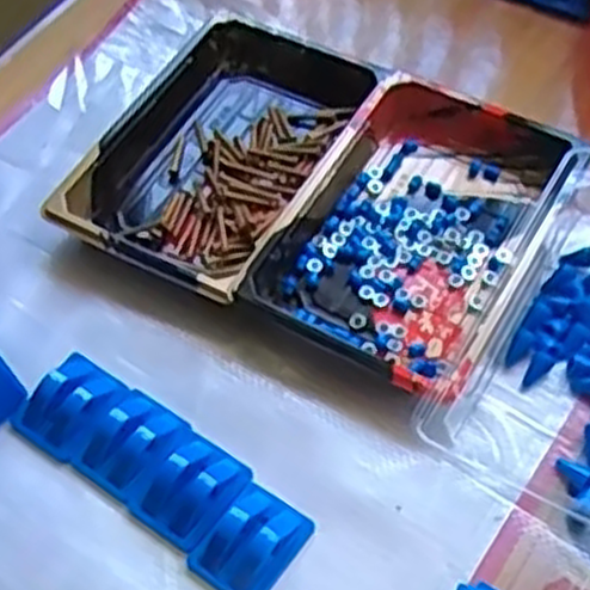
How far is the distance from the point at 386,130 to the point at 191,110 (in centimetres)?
10.5

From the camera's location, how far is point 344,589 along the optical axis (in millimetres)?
361

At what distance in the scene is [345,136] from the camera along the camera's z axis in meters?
0.471

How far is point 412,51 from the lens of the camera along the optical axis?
0.712 m

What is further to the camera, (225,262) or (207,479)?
(225,262)

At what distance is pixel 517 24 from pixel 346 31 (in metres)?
0.188

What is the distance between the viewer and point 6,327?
44.8cm

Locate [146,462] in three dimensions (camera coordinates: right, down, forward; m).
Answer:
(-0.062, 0.070, 0.384)

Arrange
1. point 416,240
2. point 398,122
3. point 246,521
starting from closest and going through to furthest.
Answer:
point 246,521 < point 416,240 < point 398,122

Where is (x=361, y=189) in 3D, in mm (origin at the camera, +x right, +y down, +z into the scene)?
(33, -52, 473)

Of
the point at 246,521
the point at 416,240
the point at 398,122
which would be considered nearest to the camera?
the point at 246,521

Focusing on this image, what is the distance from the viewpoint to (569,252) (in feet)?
1.465

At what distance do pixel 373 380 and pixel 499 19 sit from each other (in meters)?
0.270

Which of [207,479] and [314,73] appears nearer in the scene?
[207,479]

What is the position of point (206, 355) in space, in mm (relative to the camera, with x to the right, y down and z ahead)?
(-40, 28, 424)

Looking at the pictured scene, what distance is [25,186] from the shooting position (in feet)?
1.613

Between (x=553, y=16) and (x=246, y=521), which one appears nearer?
(x=246, y=521)

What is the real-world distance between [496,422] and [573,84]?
8.63 inches

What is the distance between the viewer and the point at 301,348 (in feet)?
1.360

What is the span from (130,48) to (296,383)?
9.75 inches

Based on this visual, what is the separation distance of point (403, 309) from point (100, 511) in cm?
16.2

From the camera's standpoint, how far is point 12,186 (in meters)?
0.490

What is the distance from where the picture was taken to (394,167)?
484 millimetres
